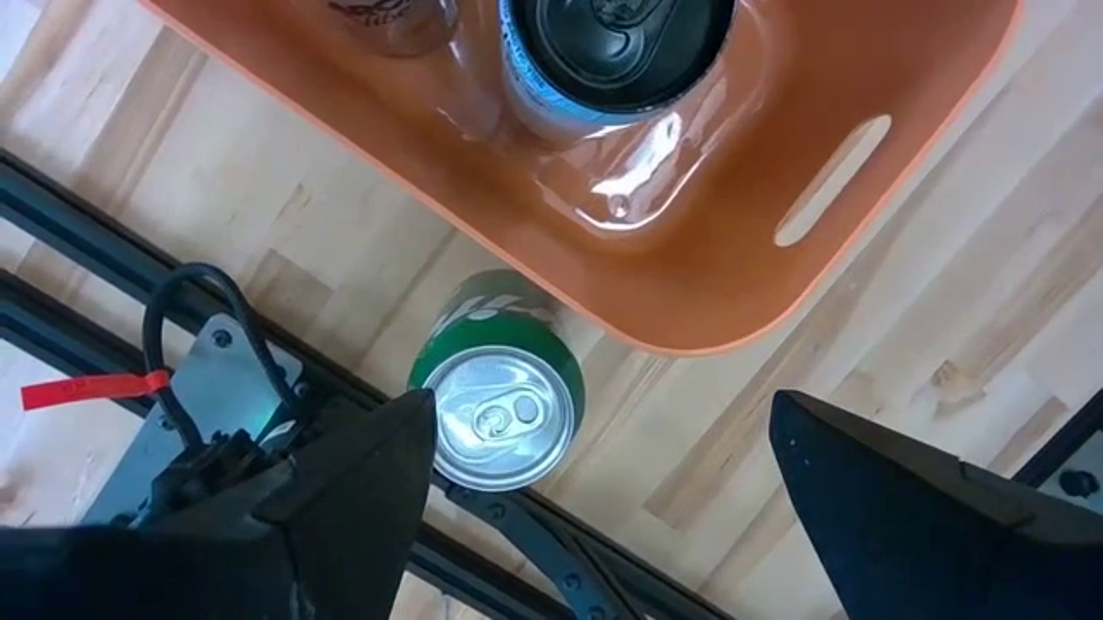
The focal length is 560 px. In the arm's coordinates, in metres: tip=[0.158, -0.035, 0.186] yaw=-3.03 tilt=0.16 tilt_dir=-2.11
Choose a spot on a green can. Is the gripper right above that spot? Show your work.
Green can: at (495, 364)
Going straight down, the gripper lands at: (541, 270)
Error right in the image ≈ -0.024 m
Error up in the image ≈ -0.013 m
Image right, in the arm's axes = (cos(yaw), sin(yaw)) = (cos(-3.03), sin(-3.03)) = (-0.994, -0.111)
Image up, in the arm's axes = (-sin(yaw), cos(yaw)) = (0.111, -0.994)
Move = error right · image right + error up · image up = -0.024 · (-0.994, -0.111) + (-0.013) · (0.111, -0.994) = (0.022, 0.016) m
Target = tip + move = (0.158, -0.035) + (0.022, 0.016) = (0.180, -0.019) m
Distance to move = √(0.022² + 0.016²) = 0.027 m
Lined up (within 0.02 m)? 0.027 ≥ 0.02, so no
